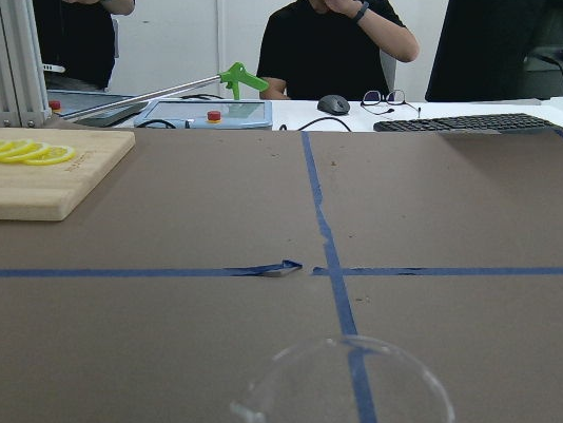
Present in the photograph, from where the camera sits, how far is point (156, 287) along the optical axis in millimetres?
359

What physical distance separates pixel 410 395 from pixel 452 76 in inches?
24.89

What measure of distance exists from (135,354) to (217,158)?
1.166ft

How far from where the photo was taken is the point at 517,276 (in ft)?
1.249

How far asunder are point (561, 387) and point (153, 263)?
291 mm

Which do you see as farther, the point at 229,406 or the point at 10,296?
the point at 10,296

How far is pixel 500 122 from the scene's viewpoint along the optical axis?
3.761ft

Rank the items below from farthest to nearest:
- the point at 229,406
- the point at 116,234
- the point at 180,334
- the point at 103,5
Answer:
the point at 103,5
the point at 116,234
the point at 180,334
the point at 229,406

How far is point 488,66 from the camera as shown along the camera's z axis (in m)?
0.786

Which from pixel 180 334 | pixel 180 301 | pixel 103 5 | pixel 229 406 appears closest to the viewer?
pixel 229 406

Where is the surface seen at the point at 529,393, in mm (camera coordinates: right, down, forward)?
(139, 102, 270)

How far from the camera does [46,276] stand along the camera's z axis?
36.7 cm

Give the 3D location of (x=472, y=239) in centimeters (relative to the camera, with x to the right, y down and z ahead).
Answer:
(17.3, 2.6, 43.4)

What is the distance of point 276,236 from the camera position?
1.421 feet

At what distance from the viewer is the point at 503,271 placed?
38.7 cm

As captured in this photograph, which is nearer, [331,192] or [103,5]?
[331,192]

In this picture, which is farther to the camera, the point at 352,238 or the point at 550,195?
the point at 550,195

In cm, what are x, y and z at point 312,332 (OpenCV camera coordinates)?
(2.0, 7.8, 31.5)

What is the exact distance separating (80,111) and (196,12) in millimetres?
1584

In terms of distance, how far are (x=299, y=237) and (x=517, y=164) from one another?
362 mm

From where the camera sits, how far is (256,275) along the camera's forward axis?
0.374 meters

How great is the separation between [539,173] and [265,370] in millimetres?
477

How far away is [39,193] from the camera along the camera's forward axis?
46.0cm
